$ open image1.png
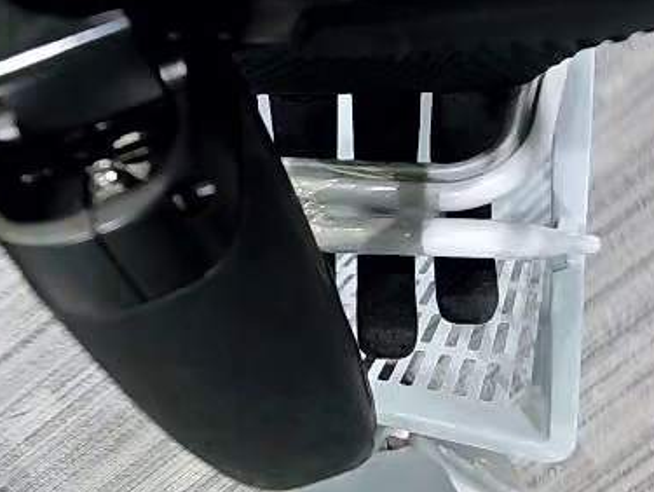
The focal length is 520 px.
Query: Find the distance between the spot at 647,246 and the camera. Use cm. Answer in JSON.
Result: {"value_cm": 57.4}
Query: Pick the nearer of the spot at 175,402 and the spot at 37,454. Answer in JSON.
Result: {"value": "spot at 175,402"}
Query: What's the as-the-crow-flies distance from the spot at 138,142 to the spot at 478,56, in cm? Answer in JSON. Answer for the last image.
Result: {"value_cm": 4.6}
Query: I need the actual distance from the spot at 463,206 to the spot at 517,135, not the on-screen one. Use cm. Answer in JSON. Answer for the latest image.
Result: {"value_cm": 1.7}
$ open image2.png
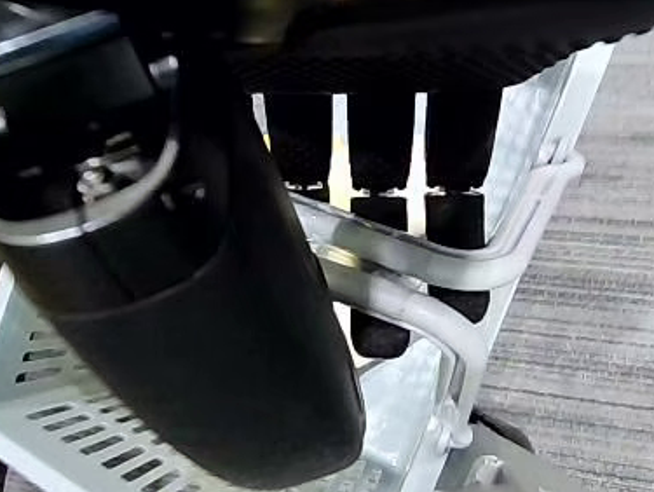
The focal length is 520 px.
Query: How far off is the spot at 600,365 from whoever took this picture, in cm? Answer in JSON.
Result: {"value_cm": 54.3}
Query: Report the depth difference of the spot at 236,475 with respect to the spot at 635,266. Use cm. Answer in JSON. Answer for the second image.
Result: {"value_cm": -47.5}
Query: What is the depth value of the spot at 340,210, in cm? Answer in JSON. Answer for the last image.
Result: {"value_cm": 10.3}
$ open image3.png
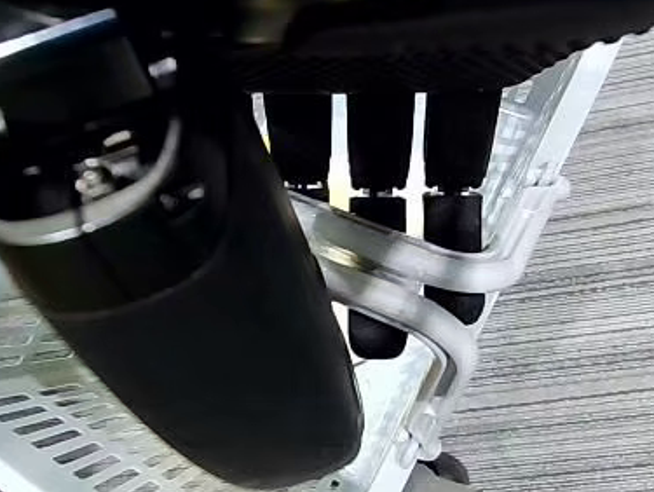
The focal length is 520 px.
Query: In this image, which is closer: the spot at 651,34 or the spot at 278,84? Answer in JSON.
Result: {"value": "spot at 278,84"}
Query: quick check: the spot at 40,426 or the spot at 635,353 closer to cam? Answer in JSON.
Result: {"value": "spot at 40,426"}
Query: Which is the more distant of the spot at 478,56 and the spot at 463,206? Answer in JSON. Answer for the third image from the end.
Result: {"value": "spot at 463,206"}
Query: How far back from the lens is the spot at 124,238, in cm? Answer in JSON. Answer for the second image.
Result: {"value_cm": 5.0}
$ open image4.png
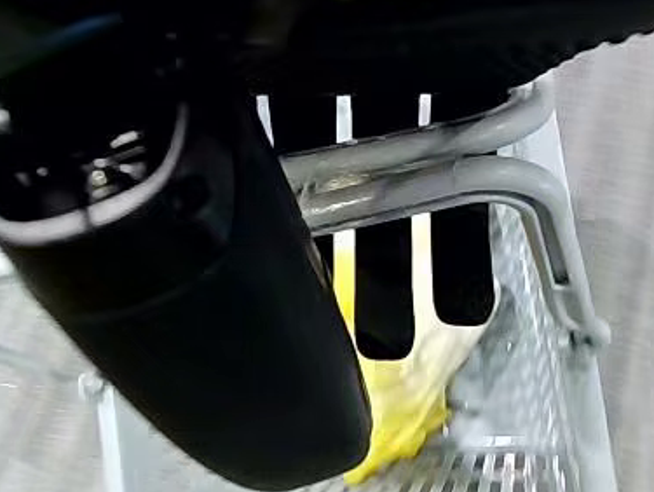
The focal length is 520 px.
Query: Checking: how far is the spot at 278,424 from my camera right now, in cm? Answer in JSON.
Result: {"value_cm": 7.0}
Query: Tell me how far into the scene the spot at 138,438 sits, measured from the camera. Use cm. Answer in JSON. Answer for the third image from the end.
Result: {"value_cm": 31.8}
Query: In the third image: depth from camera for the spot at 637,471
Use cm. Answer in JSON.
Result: {"value_cm": 51.5}
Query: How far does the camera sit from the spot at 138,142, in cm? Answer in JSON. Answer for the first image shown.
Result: {"value_cm": 5.3}
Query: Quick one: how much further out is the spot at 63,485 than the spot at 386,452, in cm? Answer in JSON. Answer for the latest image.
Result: {"value_cm": 28.0}
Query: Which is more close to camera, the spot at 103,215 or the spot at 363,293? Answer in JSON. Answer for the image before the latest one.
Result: {"value": "spot at 103,215"}
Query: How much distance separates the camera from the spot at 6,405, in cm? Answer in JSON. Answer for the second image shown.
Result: {"value_cm": 31.0}
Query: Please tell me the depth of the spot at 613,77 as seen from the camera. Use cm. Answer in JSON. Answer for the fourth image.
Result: {"value_cm": 64.7}
